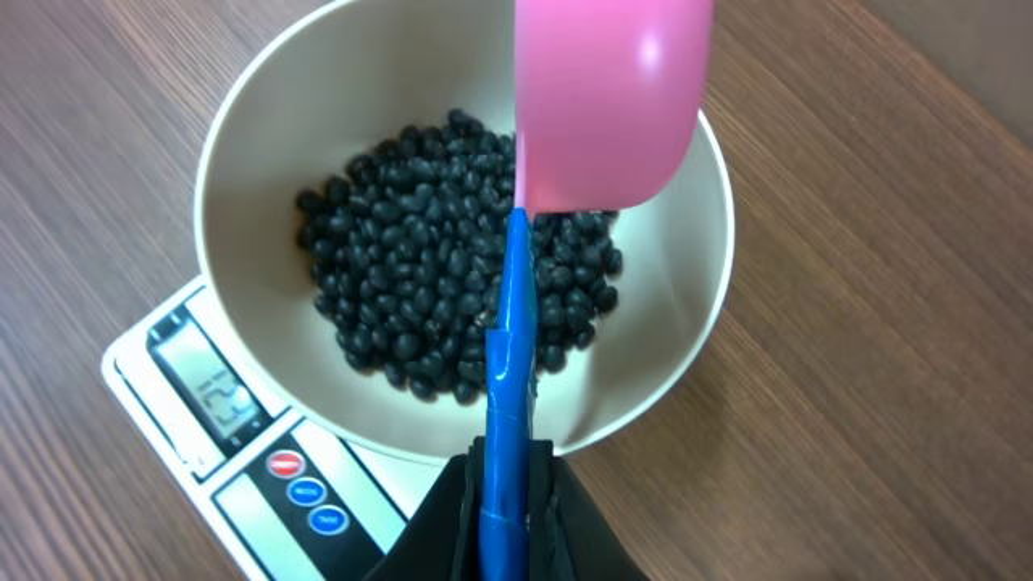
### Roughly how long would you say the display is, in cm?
5.0 centimetres

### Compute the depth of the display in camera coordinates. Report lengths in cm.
22.0 centimetres

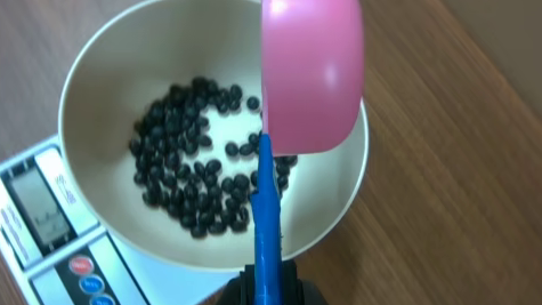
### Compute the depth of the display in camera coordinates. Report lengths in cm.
24.6 centimetres

